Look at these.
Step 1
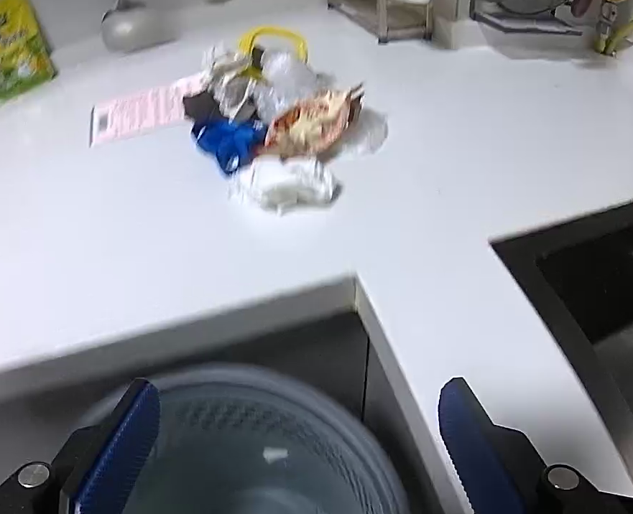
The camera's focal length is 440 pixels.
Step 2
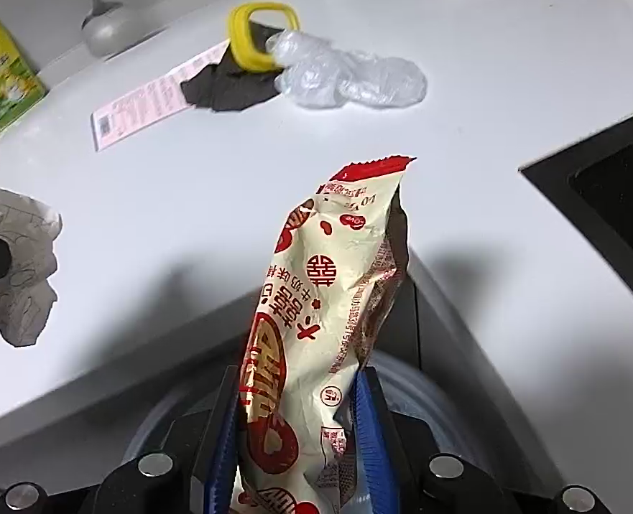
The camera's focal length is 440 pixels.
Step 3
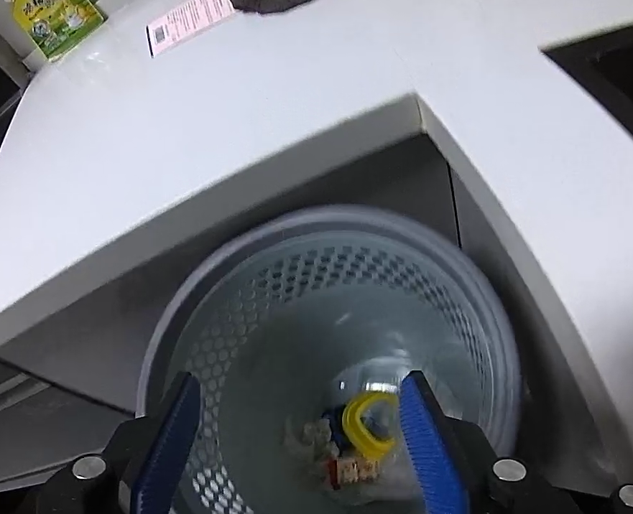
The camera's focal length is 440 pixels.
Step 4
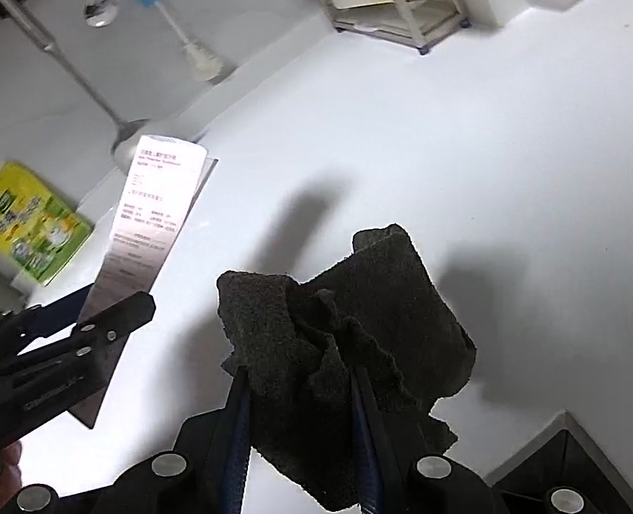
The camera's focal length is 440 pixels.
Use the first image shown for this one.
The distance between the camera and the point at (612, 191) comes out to 12.6 inches.
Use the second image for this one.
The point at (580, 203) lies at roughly 9.5 inches from the camera.
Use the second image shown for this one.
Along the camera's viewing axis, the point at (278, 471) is 3.9 inches out.
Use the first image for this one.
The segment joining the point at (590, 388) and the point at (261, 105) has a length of 13.1 inches.
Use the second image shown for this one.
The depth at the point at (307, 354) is 4.6 inches.
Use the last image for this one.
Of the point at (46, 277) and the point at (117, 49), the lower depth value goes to the point at (117, 49).
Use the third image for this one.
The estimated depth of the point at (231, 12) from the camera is 16.6 inches.
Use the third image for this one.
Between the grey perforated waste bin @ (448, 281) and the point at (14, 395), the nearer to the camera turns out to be the grey perforated waste bin @ (448, 281).
